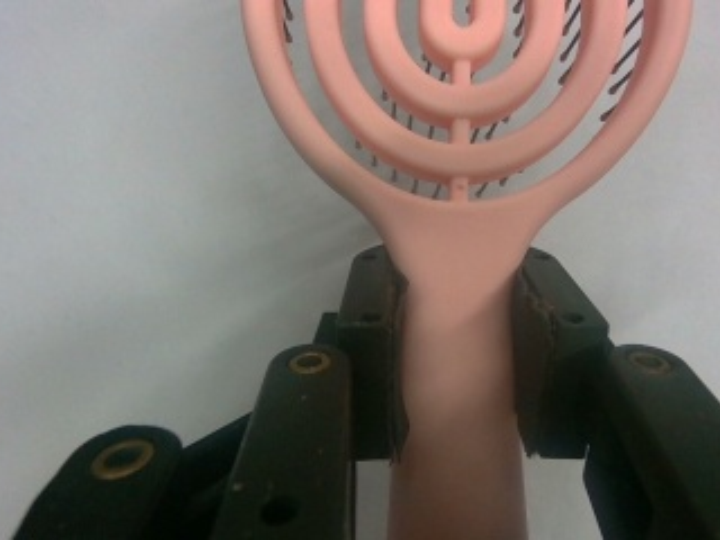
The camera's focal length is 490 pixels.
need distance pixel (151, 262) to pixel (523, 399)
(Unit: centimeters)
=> 12 centimeters
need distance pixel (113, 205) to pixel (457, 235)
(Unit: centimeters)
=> 12 centimeters
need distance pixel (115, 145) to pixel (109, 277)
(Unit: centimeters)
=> 5 centimeters
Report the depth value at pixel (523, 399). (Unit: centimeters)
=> 8 centimeters
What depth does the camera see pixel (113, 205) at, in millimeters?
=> 159 millimeters
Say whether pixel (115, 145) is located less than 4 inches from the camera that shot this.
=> No
